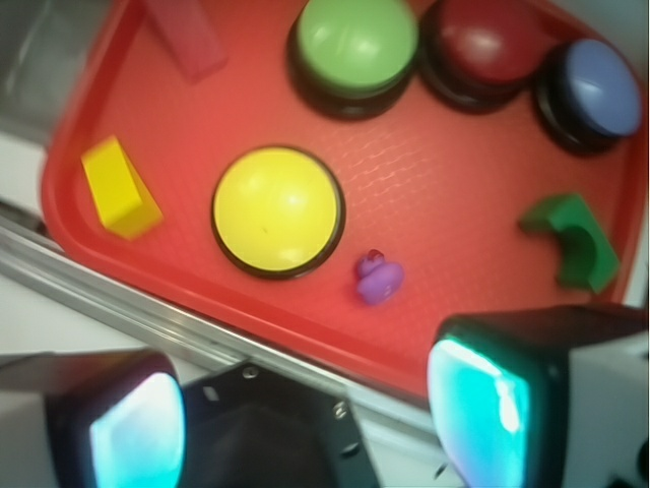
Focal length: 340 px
From the lens, the spot at pixel (181, 221) is about 221 millimeters away.
Looking through the camera, the spot at pixel (328, 258) is about 224 millimeters away.
The spot at pixel (331, 186) sits 194 millimeters from the camera.
